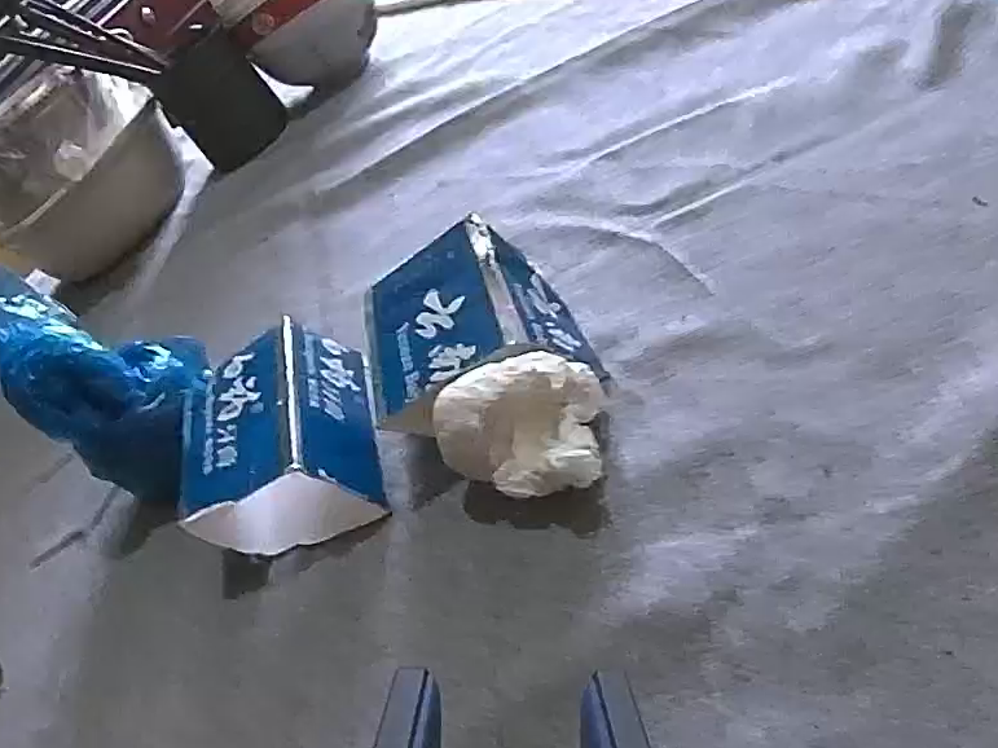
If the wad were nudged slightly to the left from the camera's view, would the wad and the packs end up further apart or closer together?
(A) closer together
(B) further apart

A

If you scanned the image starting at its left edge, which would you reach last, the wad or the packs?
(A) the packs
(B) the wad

B

